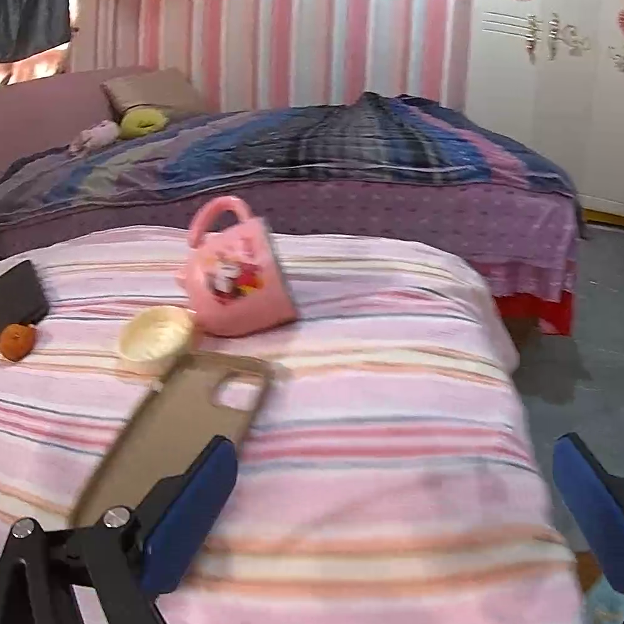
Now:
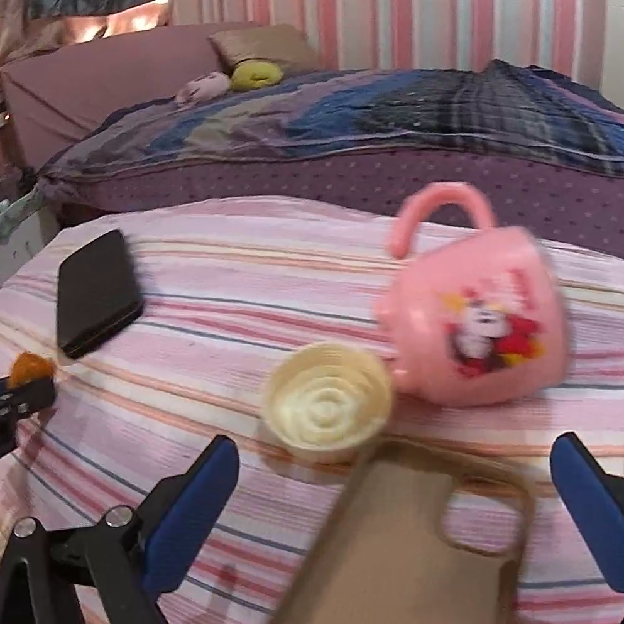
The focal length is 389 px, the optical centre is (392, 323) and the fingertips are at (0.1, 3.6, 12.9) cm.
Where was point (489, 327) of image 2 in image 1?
[229, 271]
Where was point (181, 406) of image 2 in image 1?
[72, 360]
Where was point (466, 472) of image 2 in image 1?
[232, 369]
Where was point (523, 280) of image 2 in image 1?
[250, 243]
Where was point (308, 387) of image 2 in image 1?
[143, 333]
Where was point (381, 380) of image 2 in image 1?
[185, 323]
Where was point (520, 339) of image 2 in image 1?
[249, 276]
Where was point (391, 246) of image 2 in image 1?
[190, 240]
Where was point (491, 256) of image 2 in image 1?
[235, 234]
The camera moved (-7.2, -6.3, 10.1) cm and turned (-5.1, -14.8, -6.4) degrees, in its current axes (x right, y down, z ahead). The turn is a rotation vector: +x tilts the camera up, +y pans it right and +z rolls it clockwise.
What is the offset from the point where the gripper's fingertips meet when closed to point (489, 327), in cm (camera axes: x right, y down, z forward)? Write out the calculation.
In image 1: (229, 271)
Lens distortion: too large to triangulate
Depth ≈ 14.1 cm
Right of the camera = (x − centre x) × depth / focal length = (489 − 392) × 14.1 / 389 = 3.5 cm
Down from the camera = (y − centre y) × depth / focal length = (327 − 323) × 14.1 / 389 = 0.1 cm
Offset = (right, down, depth) − fingertips = (3.5, 0.1, 14.1) − (0.1, 3.6, 12.9) = (3.4, -3.5, 1.2) cm
Between the fingers? no
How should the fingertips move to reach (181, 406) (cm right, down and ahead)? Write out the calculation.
In image 1: (72, 360)
Lens distortion: too large to triangulate
Depth ≈ 18.2 cm
Right of the camera ≈ -11.3 cm
Down from the camera ≈ 4.4 cm
Offset = (right, down, depth) − fingertips = (-11.3, 4.4, 18.2) − (0.1, 3.6, 12.9) = (-11.4, 0.8, 5.3) cm
Between the fingers? no
